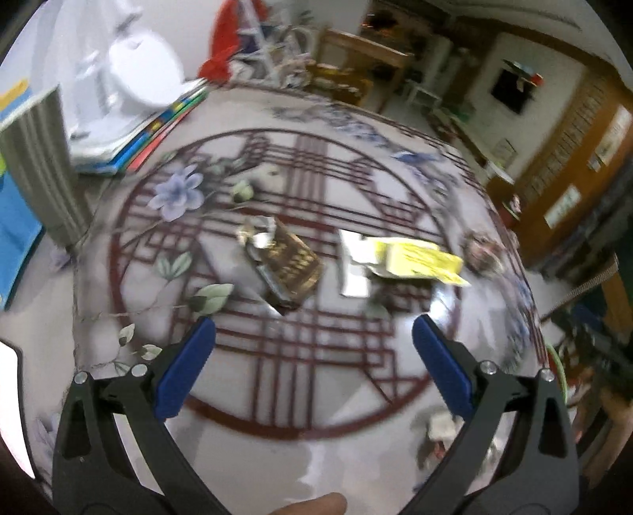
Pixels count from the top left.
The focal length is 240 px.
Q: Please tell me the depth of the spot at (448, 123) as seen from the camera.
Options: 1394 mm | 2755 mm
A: 2755 mm
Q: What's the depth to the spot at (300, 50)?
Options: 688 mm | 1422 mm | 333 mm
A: 1422 mm
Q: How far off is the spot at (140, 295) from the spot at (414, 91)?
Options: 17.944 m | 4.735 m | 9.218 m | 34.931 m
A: 4.735 m
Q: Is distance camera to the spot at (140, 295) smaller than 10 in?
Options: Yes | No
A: Yes
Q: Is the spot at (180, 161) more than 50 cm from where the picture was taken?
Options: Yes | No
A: No
